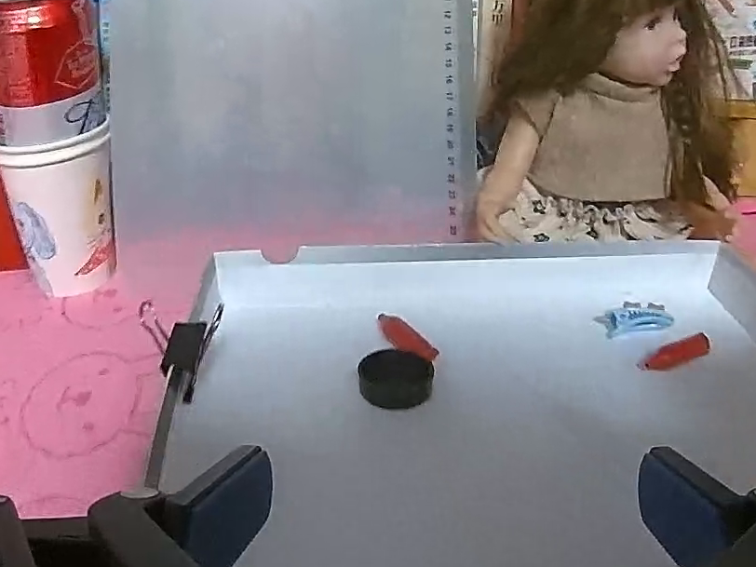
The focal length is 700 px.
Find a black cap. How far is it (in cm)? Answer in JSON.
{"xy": [394, 379], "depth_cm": 30.1}
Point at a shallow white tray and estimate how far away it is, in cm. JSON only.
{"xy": [481, 514], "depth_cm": 25.0}
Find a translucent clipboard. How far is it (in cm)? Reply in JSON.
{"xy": [295, 26], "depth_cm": 38.7}
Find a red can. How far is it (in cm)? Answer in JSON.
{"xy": [42, 22], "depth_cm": 29.0}
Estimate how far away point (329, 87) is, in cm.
39.8
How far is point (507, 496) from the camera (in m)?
0.26
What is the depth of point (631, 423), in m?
0.30
